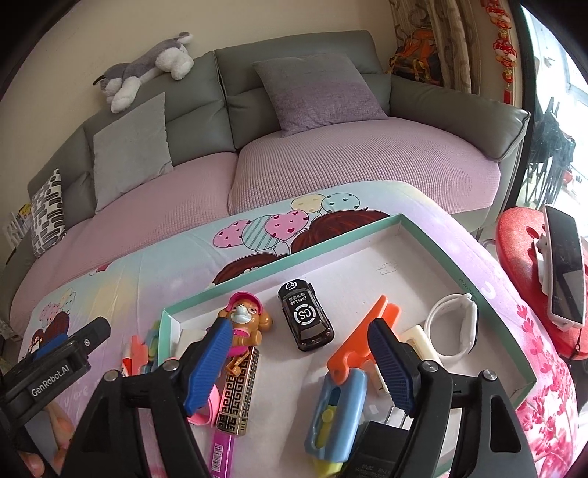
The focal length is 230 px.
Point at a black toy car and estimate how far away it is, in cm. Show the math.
Pixel: (311, 327)
Endpoints: (287, 321), (321, 307)
Size in pixels = √((321 − 287)² + (321 − 307)²) = 37 px
Physical size ≈ 3.0 cm
Distance = focal length × physical size ÷ size in pixels = 230 × 3.0 ÷ 37 = 18.6 cm
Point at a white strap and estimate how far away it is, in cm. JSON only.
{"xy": [456, 301], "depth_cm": 15.4}
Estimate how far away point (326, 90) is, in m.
0.62
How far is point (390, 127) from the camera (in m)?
0.59
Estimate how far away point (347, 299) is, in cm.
21.0
